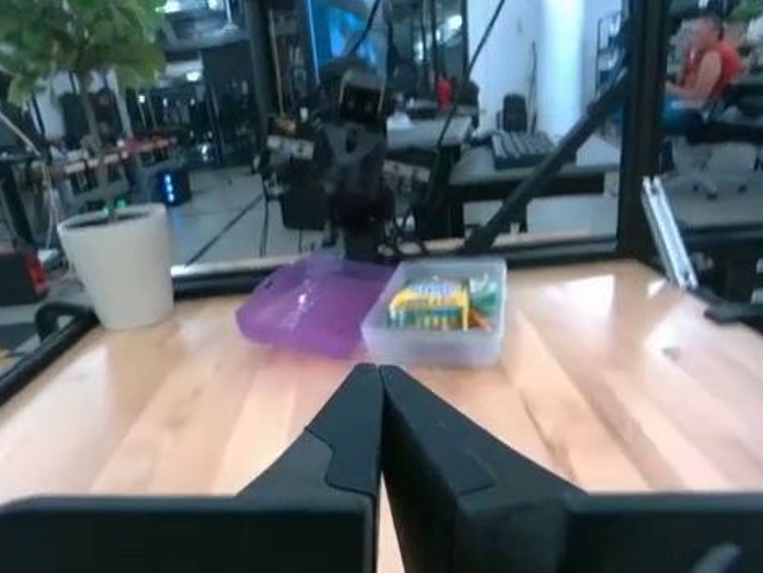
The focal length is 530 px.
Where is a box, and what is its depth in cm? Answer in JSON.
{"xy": [398, 345], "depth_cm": 49.8}
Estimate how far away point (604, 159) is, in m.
1.008
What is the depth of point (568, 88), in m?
4.175
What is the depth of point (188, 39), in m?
4.662
